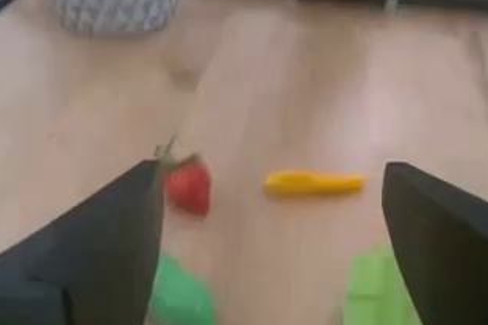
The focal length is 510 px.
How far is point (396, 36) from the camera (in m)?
0.513
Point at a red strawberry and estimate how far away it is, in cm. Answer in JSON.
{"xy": [190, 182], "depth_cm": 31.3}
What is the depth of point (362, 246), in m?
0.309
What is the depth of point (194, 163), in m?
0.318
